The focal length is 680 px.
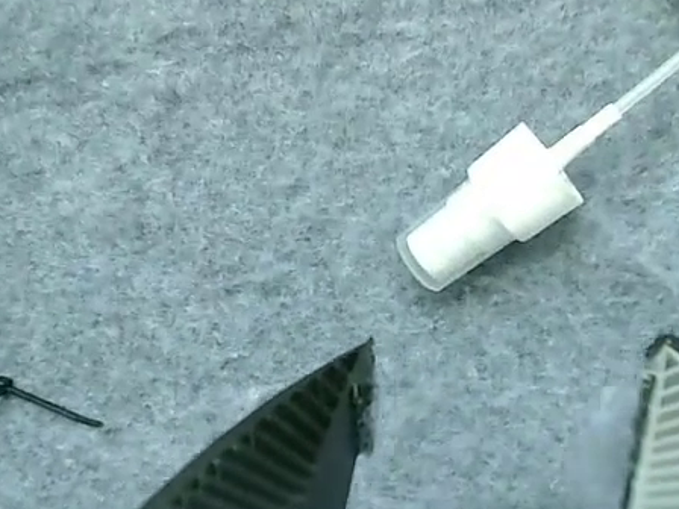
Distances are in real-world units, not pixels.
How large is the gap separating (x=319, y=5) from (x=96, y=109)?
0.067m

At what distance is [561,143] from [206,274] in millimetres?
98

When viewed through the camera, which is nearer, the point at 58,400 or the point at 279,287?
the point at 279,287

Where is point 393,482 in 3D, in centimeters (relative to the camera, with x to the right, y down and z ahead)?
(1.4, 6.1, 18.1)

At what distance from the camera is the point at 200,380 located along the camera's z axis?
0.629 feet

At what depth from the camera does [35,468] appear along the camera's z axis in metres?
0.208

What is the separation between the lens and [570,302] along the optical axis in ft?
0.541

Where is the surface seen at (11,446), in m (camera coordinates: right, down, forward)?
(-0.096, 0.056, 0.209)

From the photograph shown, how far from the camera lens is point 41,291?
0.201 m

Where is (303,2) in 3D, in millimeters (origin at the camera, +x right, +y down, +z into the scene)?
(-9, -63, 173)

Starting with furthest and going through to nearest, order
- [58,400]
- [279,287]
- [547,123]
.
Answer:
[58,400], [279,287], [547,123]

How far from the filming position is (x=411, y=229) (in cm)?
16.8

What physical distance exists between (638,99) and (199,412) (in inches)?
5.44

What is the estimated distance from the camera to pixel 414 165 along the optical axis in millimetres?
171

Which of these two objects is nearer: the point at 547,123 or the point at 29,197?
the point at 547,123

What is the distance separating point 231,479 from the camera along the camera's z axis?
0.098 m

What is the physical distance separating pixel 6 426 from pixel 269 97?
12.4 cm

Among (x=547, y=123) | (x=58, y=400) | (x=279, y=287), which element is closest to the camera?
(x=547, y=123)

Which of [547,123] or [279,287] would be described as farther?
[279,287]

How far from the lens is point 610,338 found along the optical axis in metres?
0.163

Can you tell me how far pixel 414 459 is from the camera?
0.179 m

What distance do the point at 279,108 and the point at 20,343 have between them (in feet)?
0.335
